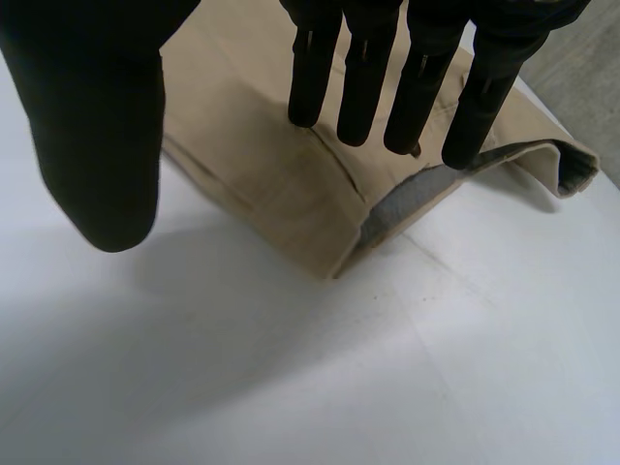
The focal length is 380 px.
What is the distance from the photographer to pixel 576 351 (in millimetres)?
245

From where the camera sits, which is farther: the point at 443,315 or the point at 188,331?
the point at 443,315

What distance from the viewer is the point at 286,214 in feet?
0.576

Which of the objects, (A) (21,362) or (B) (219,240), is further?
(B) (219,240)

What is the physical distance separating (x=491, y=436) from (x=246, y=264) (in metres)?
0.135

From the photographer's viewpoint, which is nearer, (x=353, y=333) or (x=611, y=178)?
(x=353, y=333)

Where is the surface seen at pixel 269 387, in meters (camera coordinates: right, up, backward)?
(-0.013, -0.055, -0.133)

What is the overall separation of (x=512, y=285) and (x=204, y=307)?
20.6 cm

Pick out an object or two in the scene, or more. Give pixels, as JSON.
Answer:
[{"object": "tan cloth", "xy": [263, 165]}, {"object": "grey-lined waistband", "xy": [407, 209]}]

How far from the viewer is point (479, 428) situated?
6.71 inches

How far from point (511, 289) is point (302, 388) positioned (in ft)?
0.570

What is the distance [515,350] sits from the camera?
21.4cm

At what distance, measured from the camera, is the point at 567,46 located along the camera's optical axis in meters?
0.588

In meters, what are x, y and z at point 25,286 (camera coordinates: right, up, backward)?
(-0.085, -0.017, -0.115)

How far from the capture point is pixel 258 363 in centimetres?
13.5

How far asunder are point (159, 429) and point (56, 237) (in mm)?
70

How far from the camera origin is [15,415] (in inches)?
3.96

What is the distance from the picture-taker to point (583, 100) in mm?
581
